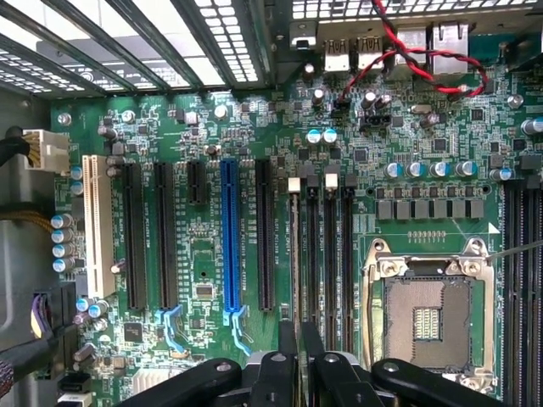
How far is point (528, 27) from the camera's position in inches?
6.71

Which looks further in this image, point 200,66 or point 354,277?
point 354,277

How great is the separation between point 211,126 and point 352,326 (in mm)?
149

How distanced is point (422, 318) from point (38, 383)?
24.2cm

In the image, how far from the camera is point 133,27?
12.5cm

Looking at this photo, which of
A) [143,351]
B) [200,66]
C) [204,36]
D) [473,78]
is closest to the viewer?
[204,36]

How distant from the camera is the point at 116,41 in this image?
5.48 inches

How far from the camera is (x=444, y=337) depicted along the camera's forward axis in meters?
0.198

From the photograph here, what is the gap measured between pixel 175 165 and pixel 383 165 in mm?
127

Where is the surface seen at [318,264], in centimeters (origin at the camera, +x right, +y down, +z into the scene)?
(2.9, 3.4, 20.2)

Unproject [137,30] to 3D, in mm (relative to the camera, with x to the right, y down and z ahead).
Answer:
(-52, -68, 128)

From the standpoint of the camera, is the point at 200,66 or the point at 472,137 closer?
the point at 200,66

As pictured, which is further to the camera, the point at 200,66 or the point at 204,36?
the point at 200,66

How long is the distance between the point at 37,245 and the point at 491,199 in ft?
0.904

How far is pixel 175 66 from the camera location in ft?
0.542

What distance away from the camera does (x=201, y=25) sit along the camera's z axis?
0.407ft

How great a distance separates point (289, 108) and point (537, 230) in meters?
0.160

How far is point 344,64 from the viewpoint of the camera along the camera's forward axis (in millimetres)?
181

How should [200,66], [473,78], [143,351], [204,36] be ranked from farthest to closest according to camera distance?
[143,351] > [473,78] > [200,66] > [204,36]

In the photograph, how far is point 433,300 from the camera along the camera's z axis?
0.197 meters

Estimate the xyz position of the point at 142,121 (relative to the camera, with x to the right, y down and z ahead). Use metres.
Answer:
(-0.080, -0.054, 0.207)

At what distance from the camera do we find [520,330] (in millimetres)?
195

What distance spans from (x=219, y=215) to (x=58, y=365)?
5.17 inches
